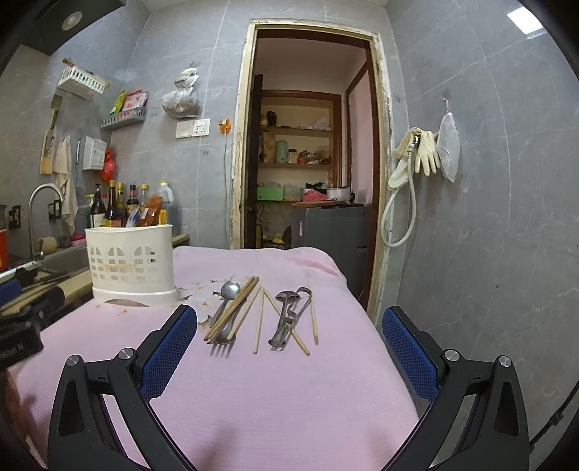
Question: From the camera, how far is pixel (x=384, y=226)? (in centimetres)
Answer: 98.4

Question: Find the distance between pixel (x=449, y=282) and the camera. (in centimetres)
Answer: 65.5

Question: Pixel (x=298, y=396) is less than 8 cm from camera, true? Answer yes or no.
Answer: no

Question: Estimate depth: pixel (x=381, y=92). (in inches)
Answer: 35.3

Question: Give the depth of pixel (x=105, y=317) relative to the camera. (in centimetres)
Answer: 24.5

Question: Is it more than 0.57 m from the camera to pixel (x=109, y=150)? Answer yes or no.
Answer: yes

